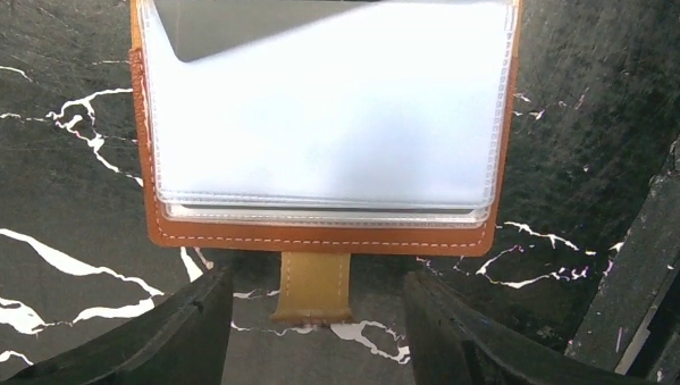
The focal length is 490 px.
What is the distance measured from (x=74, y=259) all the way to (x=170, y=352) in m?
0.085

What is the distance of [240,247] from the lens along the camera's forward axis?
139 mm

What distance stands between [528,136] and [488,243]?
0.110 ft

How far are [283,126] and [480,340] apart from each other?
7.3 cm

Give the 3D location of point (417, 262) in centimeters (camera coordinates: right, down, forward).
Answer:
(2.4, 2.3, 15.6)

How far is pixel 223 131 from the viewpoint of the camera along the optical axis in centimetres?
13.1

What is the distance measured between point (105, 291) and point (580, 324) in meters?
0.159

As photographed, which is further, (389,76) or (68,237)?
(68,237)

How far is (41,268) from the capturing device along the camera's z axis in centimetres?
15.4

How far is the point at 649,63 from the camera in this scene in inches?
5.60

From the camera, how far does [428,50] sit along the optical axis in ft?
0.417

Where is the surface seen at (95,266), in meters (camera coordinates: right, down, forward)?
(-0.079, 0.024, 0.154)

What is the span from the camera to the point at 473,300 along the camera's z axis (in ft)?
0.527

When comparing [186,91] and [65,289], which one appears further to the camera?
[65,289]

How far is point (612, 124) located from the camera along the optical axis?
147 millimetres

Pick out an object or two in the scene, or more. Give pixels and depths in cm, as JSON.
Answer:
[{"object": "card holder", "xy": [192, 232], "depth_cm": 13.8}, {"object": "strap", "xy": [313, 304], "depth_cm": 14.7}]

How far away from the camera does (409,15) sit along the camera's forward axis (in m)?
0.125
